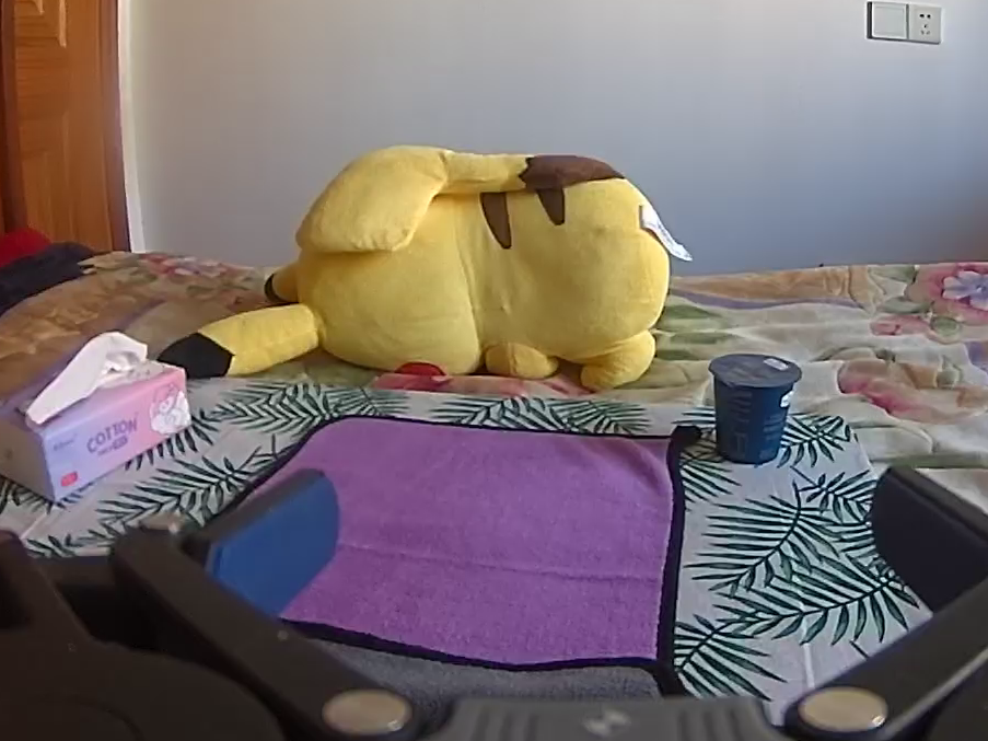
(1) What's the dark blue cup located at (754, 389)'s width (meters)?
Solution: 0.052 m
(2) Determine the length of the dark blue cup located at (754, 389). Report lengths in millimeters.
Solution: 79 mm
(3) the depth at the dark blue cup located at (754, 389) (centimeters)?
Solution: 55.7 cm
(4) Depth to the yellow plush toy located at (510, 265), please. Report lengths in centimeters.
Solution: 77.2 cm
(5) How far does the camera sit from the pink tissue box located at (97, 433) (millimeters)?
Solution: 486 mm
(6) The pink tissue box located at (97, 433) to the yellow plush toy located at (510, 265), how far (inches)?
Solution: 16.2 in
